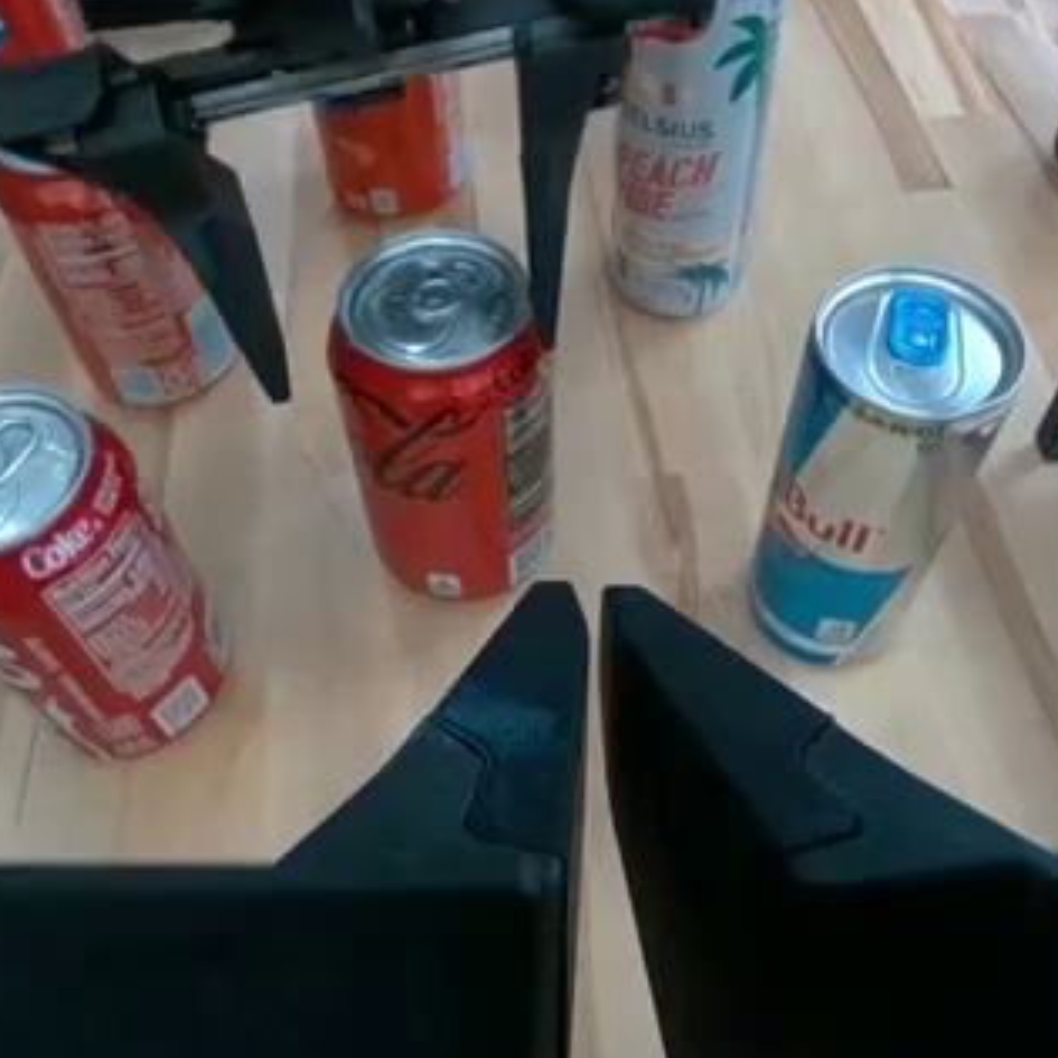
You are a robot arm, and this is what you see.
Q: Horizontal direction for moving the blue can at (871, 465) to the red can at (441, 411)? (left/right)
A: Left.
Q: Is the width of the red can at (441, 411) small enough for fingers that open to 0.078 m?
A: Yes.
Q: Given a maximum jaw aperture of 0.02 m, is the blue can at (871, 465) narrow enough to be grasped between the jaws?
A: No.
